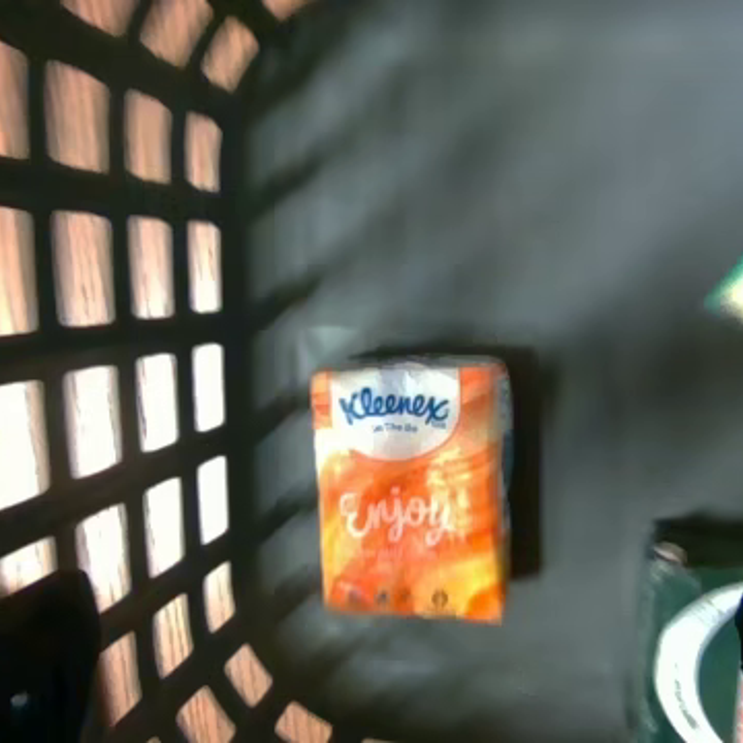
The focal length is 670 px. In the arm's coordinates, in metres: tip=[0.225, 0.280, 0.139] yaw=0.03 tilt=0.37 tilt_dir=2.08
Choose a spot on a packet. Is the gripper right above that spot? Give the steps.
Packet: pixel (413, 415)
Going straight down, the gripper lands at: (465, 456)
Offset right in the image ≈ -0.014 m
Offset up in the image ≈ 0.011 m
Image right, in the arm's axes = (cos(yaw), sin(yaw)) = (cos(0.03), sin(0.03)) = (1.000, 0.030)
Image up, in the arm's axes = (-sin(yaw), cos(yaw)) = (-0.030, 1.000)
Move = offset right · image right + offset up · image up = -0.014 · (1.000, 0.030) + 0.011 · (-0.030, 1.000) = (-0.014, 0.011) m
New position = tip + move = (0.225, 0.280) + (-0.014, 0.011) = (0.211, 0.291) m
Length of the move = √((-0.014)² + 0.011²) = 0.018 m
Lined up (within 0.02 m)? 0.018 < 0.02, so yes
